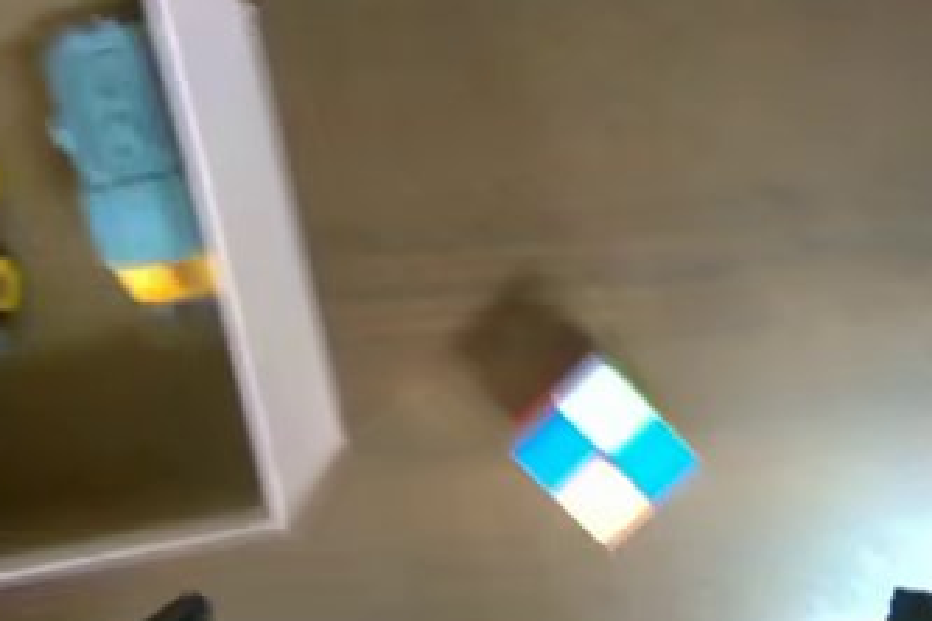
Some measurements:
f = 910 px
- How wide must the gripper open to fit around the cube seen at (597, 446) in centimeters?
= 6
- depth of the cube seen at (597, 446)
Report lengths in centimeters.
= 34
